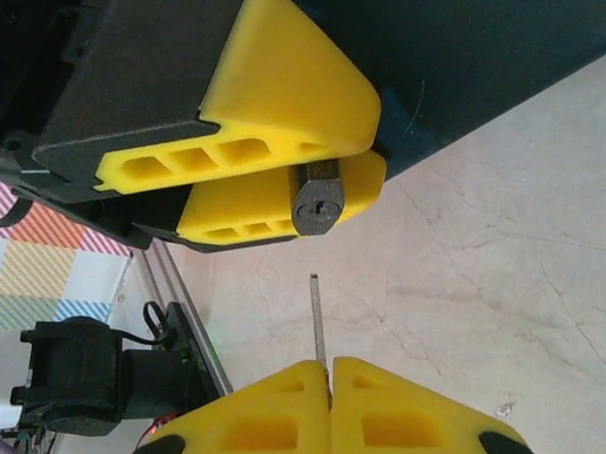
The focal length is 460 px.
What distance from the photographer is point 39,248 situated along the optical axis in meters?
0.661

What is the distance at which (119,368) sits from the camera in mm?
412

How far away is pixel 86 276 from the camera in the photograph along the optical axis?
0.713 metres

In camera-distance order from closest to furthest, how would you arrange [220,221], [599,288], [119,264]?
[220,221]
[599,288]
[119,264]

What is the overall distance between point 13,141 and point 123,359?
0.358 meters

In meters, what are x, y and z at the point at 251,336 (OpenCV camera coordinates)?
(-0.043, 0.093, 0.401)

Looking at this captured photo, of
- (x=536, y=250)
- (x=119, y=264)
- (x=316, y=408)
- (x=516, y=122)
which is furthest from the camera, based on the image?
(x=119, y=264)

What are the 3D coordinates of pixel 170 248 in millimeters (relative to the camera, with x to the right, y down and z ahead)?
(-168, 27, 598)

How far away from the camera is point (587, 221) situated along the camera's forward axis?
19.7 cm

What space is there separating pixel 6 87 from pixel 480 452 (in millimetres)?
123

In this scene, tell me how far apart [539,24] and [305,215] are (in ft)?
0.226

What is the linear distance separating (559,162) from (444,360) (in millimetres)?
116

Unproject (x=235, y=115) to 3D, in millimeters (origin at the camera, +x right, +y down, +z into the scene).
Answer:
(-13, -22, 92)

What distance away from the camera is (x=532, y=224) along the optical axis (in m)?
0.217

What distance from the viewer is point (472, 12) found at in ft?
0.315

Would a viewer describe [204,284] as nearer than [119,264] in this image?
Yes

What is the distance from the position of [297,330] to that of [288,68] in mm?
275

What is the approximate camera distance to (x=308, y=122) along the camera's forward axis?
100mm

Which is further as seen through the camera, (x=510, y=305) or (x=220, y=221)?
(x=510, y=305)

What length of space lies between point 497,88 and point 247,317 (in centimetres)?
34.3

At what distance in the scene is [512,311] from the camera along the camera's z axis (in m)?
0.217

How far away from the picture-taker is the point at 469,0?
9.5 cm

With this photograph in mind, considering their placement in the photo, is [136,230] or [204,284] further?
[204,284]
